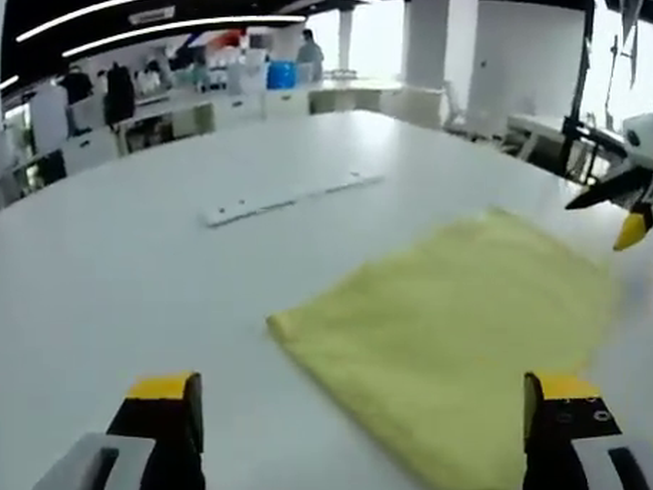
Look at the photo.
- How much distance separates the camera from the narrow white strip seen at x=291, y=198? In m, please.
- The depth is 0.426 m.
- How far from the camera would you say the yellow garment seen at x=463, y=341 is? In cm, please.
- Somewhere near 20.9 cm.
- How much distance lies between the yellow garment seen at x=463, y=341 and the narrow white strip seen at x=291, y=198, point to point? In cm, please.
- About 30.2 cm.
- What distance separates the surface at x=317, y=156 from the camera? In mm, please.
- 589 mm from the camera.
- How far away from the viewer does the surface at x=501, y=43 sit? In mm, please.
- About 3155 mm from the camera.
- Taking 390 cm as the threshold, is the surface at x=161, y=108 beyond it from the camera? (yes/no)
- No
